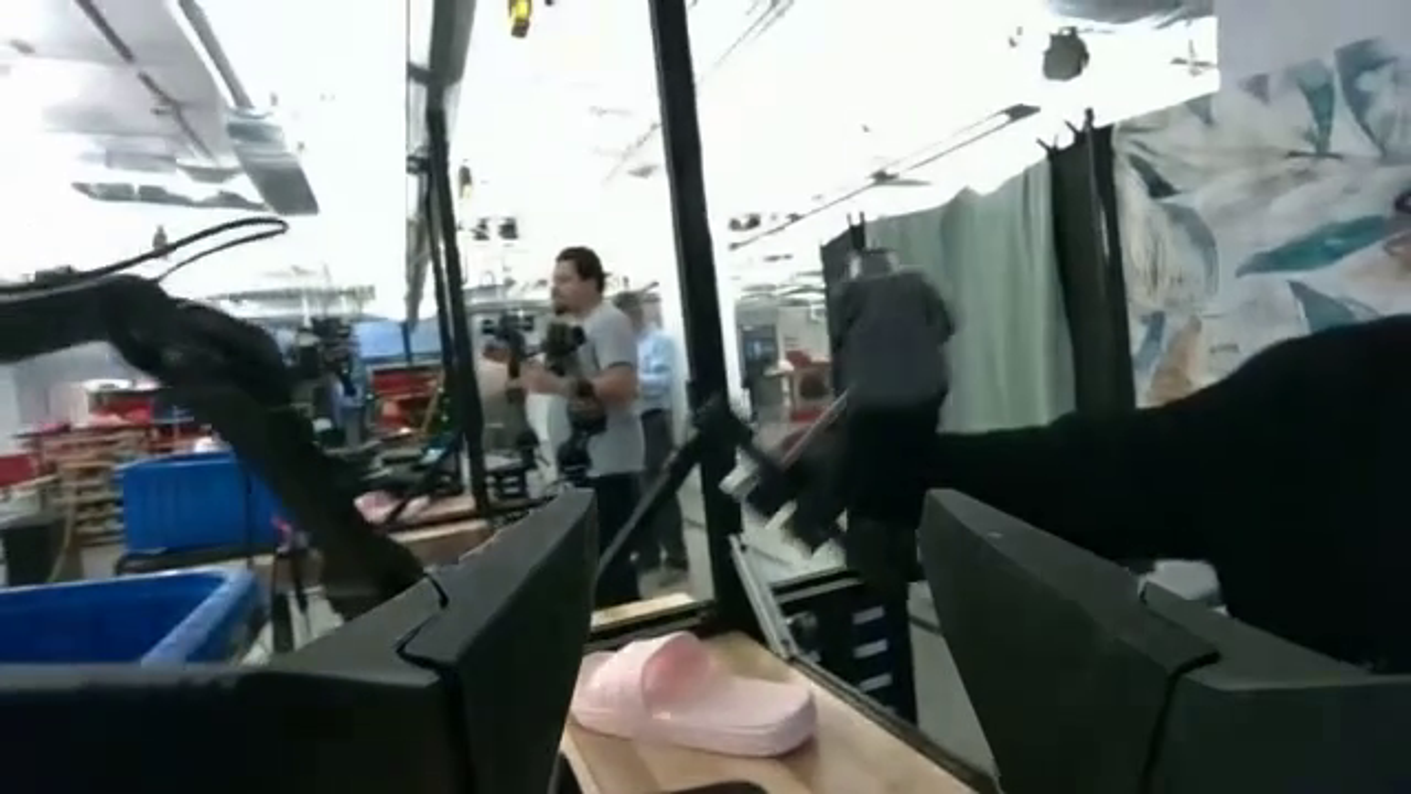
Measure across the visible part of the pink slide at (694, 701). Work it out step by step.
True size ~ 9.0 cm
Edge pixels: (688, 746), (704, 645)
Size in the image = sqrt((704 - 688)**2 + (746 - 645)**2) = 102 px
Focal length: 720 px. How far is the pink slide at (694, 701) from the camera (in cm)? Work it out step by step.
Depth = focal length * true size / size in the image = 720 * 9.0 / 102 = 63.5 cm
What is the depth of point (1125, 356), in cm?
203.4
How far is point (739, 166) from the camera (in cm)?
351.0
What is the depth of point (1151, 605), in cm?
6.9
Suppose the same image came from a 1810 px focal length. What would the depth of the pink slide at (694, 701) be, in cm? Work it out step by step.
Depth = focal length * true size / size in the image = 1810 * 9.0 / 102 = 159.7 cm
